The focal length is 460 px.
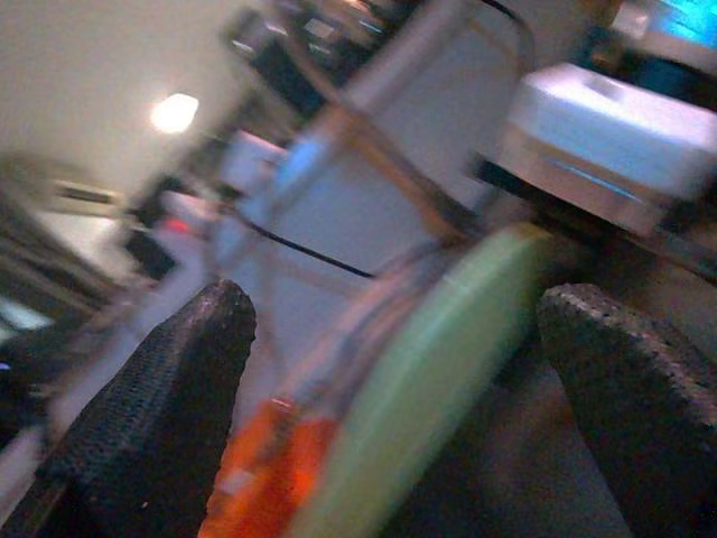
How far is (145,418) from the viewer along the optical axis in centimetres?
6.1

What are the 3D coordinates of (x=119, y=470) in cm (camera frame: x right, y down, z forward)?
(-3.0, 2.4, 5.6)

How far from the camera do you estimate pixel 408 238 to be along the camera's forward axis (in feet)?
1.895

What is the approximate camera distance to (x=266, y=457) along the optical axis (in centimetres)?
35.6

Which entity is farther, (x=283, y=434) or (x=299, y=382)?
(x=299, y=382)

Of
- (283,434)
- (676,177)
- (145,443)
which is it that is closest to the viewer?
(145,443)

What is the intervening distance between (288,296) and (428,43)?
0.357 m

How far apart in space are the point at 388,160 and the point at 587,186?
0.456 m

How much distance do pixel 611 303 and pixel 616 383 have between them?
0.052ft

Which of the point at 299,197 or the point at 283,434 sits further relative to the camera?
the point at 299,197

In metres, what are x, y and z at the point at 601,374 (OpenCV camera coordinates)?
(0.045, 0.018, 0.081)

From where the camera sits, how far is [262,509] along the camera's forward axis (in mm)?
356

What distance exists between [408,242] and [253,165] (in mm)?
213

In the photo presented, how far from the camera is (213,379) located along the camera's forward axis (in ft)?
0.260

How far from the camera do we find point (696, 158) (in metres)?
0.108

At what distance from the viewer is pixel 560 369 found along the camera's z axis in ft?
0.311

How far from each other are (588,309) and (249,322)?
69mm

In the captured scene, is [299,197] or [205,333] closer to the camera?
[205,333]

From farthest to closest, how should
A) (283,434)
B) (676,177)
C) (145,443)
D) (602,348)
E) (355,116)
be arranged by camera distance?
(355,116)
(283,434)
(676,177)
(602,348)
(145,443)

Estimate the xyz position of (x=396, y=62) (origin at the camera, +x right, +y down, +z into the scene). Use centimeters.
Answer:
(4.7, -26.1, 53.7)

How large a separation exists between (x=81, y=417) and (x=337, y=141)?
0.519 metres

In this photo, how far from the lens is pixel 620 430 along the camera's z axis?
7.5 cm

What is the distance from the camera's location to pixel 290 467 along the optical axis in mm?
390
